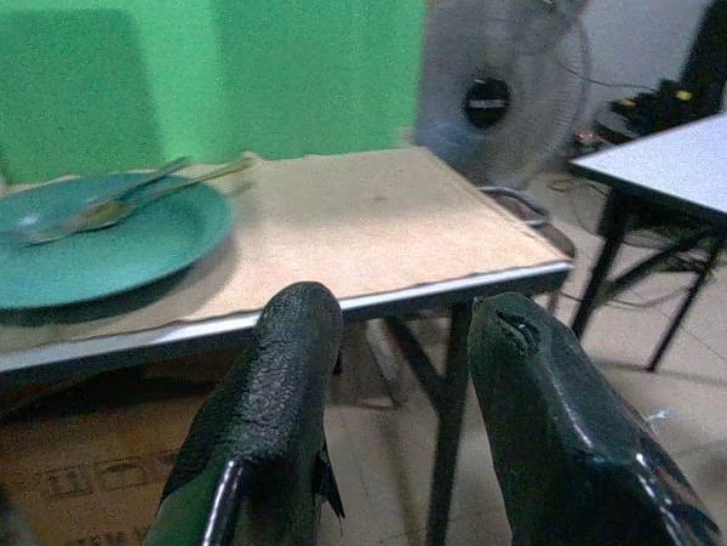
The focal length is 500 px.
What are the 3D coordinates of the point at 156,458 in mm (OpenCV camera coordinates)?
(-245, 219, 584)

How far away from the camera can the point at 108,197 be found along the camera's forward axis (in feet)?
1.56

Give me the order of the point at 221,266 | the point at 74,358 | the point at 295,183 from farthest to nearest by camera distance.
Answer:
the point at 295,183, the point at 221,266, the point at 74,358

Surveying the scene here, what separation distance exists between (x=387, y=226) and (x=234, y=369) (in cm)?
40.6

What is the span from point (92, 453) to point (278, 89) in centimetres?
47.4

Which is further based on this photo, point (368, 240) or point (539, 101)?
point (539, 101)

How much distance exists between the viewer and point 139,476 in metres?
0.59

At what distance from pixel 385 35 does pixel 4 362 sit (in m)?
0.51

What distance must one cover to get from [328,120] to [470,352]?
568mm

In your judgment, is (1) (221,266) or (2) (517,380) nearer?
(2) (517,380)

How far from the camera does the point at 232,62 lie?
56.1cm

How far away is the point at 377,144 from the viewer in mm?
655

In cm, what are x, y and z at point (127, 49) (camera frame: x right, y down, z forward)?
(-25.6, -24.3, 52.9)

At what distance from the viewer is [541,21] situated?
885mm

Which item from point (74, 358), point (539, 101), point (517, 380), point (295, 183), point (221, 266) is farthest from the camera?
point (539, 101)

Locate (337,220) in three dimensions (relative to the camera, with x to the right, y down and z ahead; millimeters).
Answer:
(-26, -51, 480)

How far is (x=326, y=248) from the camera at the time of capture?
0.43m

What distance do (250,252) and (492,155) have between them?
0.71 m

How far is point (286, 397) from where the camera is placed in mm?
64

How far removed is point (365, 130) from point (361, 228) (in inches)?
8.96

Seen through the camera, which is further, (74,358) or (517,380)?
(74,358)

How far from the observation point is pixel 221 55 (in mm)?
554

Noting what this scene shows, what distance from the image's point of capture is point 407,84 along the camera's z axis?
0.62 m
